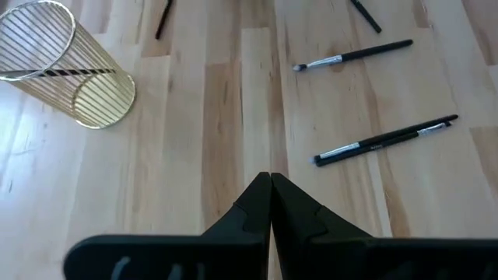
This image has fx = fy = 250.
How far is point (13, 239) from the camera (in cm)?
25.1
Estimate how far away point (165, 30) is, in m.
0.32
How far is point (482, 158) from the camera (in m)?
0.24
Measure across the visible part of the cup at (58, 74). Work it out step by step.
True size ≈ 7.6 cm
Opposite edges: (43, 101), (84, 29)
Apparent size = √((84 − 43)² + (101 − 29)²) = 83 px
